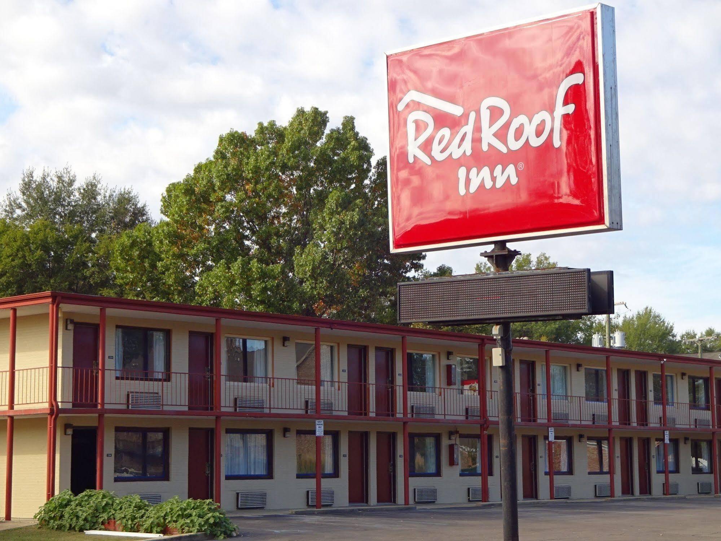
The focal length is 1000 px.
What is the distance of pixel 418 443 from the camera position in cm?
3183

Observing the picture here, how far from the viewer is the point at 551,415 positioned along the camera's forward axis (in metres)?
34.3

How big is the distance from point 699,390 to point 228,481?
25.4 metres

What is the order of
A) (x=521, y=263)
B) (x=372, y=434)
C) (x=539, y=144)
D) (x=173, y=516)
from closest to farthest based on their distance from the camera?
(x=539, y=144) → (x=173, y=516) → (x=372, y=434) → (x=521, y=263)

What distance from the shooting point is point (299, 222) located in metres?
43.9

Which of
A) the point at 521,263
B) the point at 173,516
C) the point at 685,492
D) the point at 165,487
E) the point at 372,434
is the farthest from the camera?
the point at 521,263

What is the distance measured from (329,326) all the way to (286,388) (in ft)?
7.10

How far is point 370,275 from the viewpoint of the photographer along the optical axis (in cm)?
4334

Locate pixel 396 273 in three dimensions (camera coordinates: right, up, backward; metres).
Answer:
(1.57, -0.14, -44.19)

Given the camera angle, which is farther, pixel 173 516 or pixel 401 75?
pixel 173 516

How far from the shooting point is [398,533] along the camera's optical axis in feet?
66.3

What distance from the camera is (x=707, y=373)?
4416 centimetres

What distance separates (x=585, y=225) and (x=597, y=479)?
27.5 m

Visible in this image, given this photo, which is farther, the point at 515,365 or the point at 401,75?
the point at 515,365

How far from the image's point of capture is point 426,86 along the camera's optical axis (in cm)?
1276

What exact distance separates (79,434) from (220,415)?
339 centimetres

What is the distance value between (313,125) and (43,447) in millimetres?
23981

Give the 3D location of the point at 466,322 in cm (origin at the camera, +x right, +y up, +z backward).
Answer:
(127, -62, -1195)

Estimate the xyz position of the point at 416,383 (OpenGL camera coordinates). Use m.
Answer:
(1.77, -3.60, -32.00)

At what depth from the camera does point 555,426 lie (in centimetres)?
3447

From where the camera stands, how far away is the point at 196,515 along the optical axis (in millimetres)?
18453

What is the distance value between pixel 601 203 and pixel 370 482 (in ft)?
65.3

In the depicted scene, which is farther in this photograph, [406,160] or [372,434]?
[372,434]
